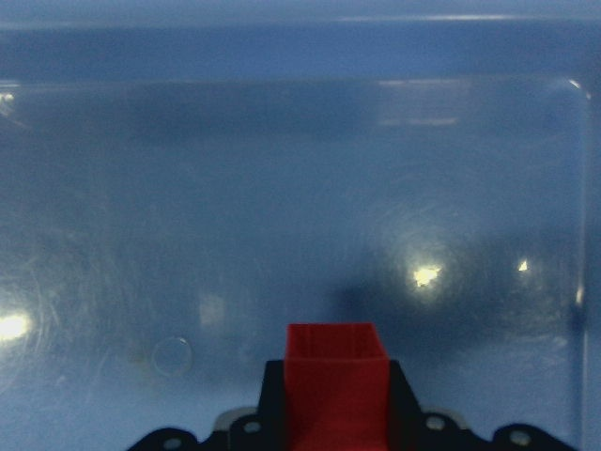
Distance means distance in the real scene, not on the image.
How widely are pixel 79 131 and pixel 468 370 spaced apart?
0.600ft

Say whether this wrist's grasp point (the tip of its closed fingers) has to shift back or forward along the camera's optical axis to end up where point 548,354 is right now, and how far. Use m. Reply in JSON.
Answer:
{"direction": "forward", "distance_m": 0.023}

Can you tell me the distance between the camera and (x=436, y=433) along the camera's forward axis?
0.109 metres

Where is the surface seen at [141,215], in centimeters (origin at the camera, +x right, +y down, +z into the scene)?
(-6.4, -0.4, 17.0)

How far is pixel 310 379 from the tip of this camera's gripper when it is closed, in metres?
0.029

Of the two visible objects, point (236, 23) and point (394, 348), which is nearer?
point (236, 23)

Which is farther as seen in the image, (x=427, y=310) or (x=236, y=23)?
(x=427, y=310)

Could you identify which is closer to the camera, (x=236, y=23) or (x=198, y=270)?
(x=236, y=23)

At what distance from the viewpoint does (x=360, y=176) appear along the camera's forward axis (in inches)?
6.83

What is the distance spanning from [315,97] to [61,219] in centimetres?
11.0

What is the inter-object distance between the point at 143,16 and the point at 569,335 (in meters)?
0.204

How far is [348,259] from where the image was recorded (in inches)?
6.90

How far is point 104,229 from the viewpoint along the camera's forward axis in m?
0.169

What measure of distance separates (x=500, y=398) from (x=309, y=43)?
162mm

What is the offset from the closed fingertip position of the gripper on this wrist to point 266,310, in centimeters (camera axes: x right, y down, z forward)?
(-2.7, -2.4, 1.4)

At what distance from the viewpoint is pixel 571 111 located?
0.579ft

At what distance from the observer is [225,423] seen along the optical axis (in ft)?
0.397

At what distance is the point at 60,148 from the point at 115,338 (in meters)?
0.077

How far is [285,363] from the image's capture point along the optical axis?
5.36 inches

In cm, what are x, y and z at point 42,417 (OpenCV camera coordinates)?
(-10.4, 7.7, 17.2)

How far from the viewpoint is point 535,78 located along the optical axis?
6.86 inches

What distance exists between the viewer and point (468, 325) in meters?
0.180

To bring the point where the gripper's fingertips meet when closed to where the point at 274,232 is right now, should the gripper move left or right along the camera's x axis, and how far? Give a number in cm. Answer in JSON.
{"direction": "left", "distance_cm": 2.4}

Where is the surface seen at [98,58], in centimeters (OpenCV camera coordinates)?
(-7.3, -5.9, 15.3)

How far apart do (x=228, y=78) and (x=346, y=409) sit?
125mm
